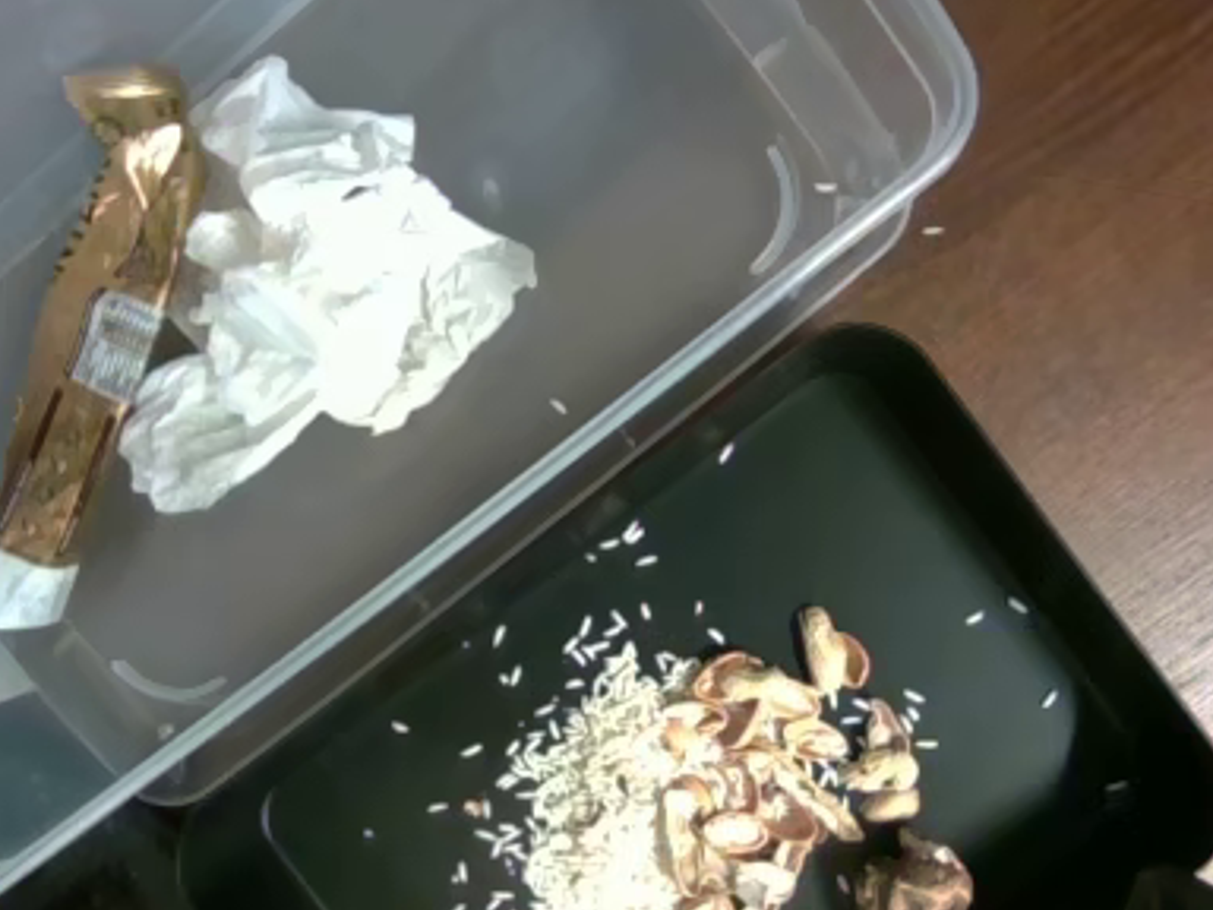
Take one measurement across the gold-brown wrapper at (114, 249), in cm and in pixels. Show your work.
Physical size ≈ 14.9 cm
Opposite edges: (56, 566), (147, 69)
Size in pixels = √((147 - 56)² + (566 - 69)²) = 505 px
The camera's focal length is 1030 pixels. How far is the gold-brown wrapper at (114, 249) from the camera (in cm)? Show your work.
Distance from the camera = focal length × physical size / size in pixels = 1030 × 14.9 / 505 = 30.4 cm
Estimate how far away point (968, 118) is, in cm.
21.5
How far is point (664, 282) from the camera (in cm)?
32.0
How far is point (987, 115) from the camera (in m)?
0.309
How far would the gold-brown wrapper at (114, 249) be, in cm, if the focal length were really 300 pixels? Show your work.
Distance from the camera = focal length × physical size / size in pixels = 300 × 14.9 / 505 = 8.9 cm
